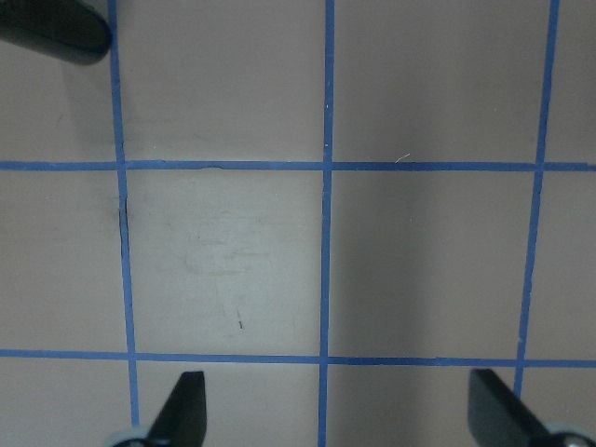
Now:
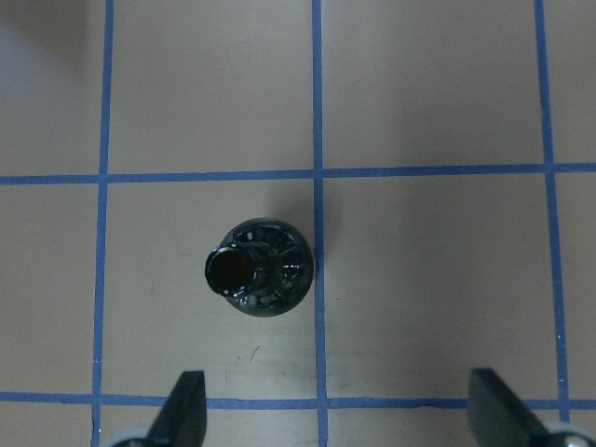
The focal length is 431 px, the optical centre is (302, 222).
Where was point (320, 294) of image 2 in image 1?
[116, 66]
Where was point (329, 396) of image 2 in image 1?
[126, 158]
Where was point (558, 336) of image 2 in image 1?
[328, 107]
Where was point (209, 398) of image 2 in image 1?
[21, 160]
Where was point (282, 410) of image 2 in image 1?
[86, 171]
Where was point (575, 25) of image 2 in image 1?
out of view
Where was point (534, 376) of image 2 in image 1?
[304, 143]
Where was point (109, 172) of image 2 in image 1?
out of view
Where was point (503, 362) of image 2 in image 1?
[278, 130]
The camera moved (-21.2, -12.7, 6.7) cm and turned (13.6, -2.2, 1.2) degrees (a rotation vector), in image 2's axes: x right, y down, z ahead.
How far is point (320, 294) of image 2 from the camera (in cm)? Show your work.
Match in image 1: (116, 66)
Lens distortion: small
Corrected for the turn = (116, 66) rotated by (-13.6, 2.2, -1.2) degrees = (143, 179)
Shift in x = 143 - 320 = -177 px
Pixels from centre = 143 - 302 = -159 px
Depth = (focal length * move right - pixels from centre * move ahead) / shift = (431 * (-21.2) - (-159) * 6.7) / (-177) = (-9137.2 - (-1065.3)) / (-177) = -8071.9 / (-177) = 45.6 cm
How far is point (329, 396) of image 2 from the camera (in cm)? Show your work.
Match in image 1: (126, 158)
Lens distortion: small
Corrected for the turn = (126, 158) rotated by (-13.6, 2.2, -1.2) degrees = (146, 265)
Shift in x = 146 - 329 = -183 px
Pixels from centre = 146 - 302 = -156 px
Depth = (focal length * move right - pixels from centre * move ahead) / shift = (431 * (-21.2) - (-156) * 6.7) / (-183) = (-9137.2 - (-1045.2)) / (-183) = -8092 / (-183) = 44.2 cm
